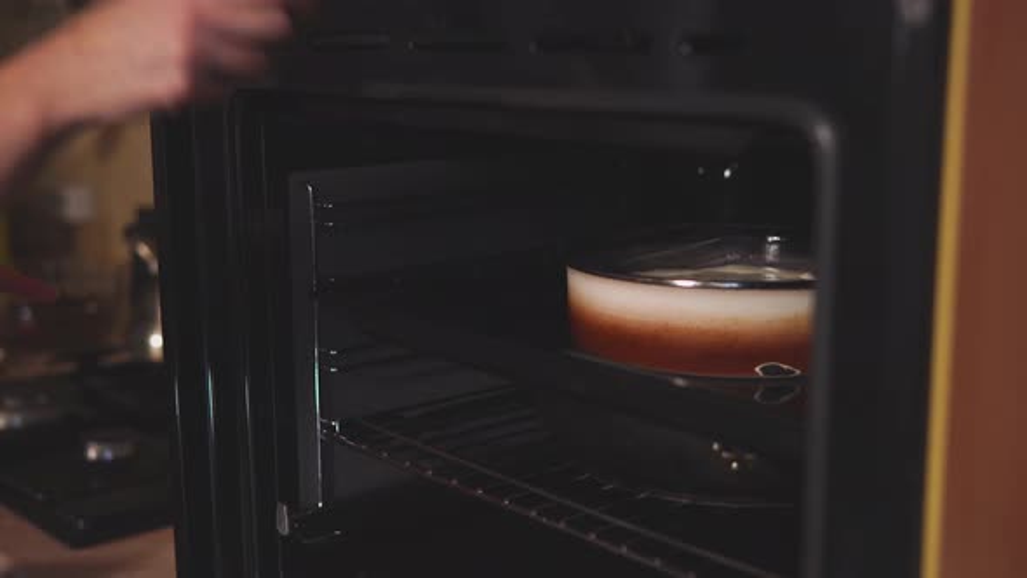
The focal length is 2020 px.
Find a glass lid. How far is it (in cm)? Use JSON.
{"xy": [709, 262], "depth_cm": 153.8}
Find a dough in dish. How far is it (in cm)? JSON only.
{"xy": [690, 324], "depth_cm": 138.5}
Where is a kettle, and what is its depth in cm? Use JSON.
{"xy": [143, 289], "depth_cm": 264.5}
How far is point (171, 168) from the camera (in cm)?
158.2
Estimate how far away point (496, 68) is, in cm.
129.7
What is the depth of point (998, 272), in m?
1.154
